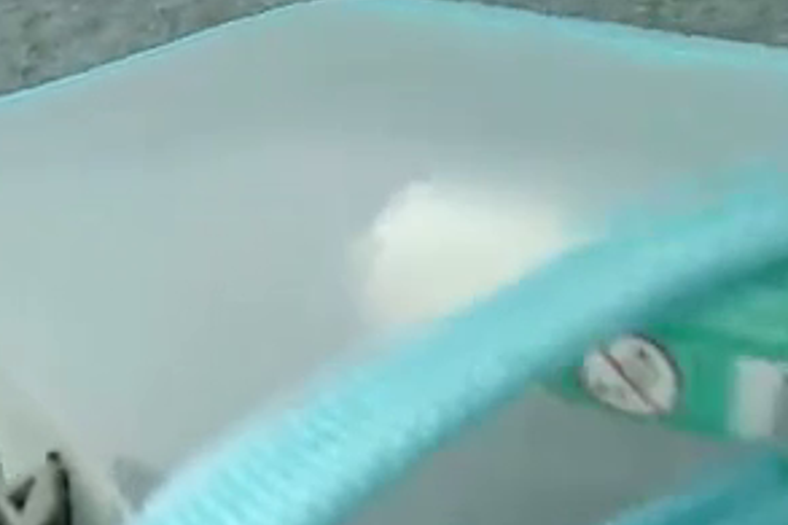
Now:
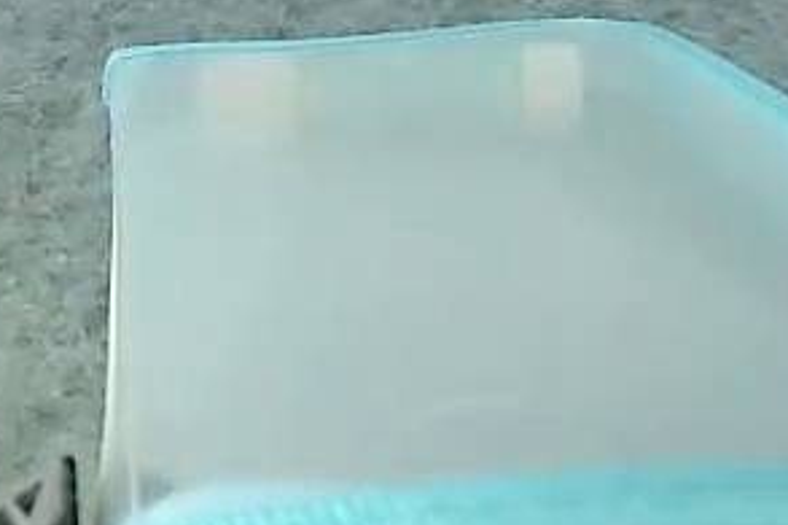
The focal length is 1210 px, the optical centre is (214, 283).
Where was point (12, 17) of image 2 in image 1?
out of view
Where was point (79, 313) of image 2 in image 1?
out of view
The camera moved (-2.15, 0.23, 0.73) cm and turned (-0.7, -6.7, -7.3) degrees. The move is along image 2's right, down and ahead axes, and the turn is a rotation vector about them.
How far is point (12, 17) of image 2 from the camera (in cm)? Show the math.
Same point in image 1: out of view, so can't triangulate
Estimated depth ~ 34.4 cm
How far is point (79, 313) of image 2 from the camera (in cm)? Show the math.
Same point in image 1: out of view, so can't triangulate
Estimated depth ~ 26.6 cm
